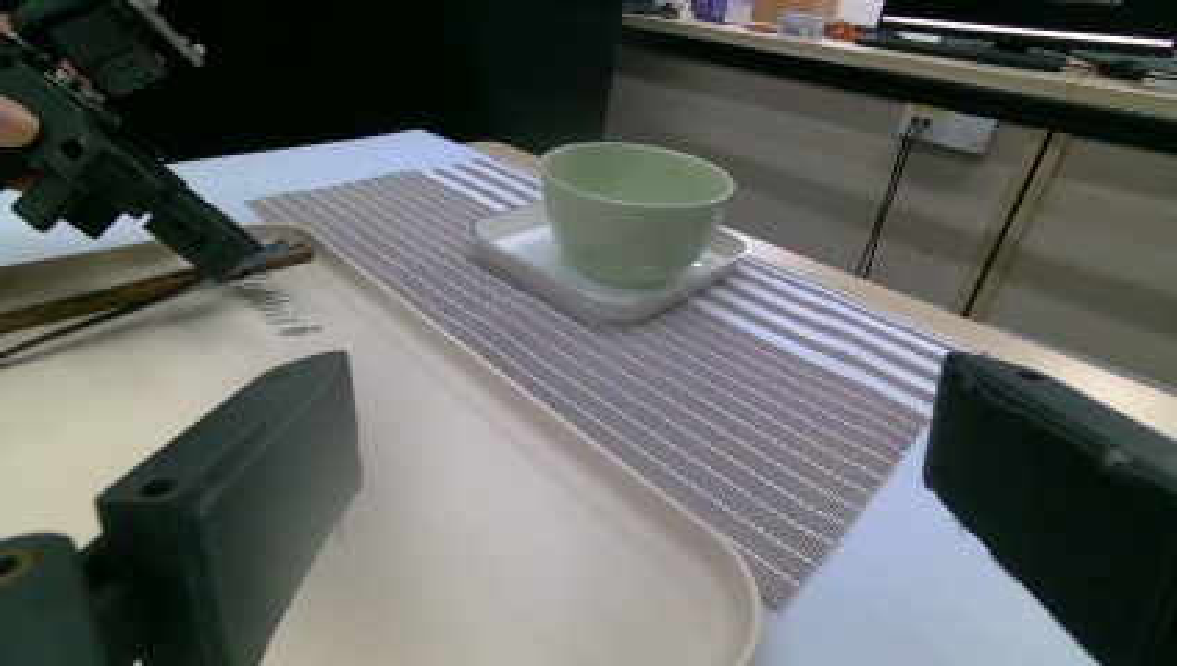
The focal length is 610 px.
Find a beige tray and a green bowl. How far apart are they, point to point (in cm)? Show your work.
Beige tray: pixel (517, 559), depth ≈ 20.2 cm
Green bowl: pixel (620, 223), depth ≈ 33.2 cm
Gap in the image plane ≈ 14.2 cm
Depth gap = 33.2 − 20.2 = 13.0 cm
Distance = √(gap in the image plane² + depth gap²) = √(14.2² + 13.0²) = 19.3 cm
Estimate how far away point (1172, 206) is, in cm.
109.8
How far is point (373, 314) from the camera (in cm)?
32.4
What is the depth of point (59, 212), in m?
0.272
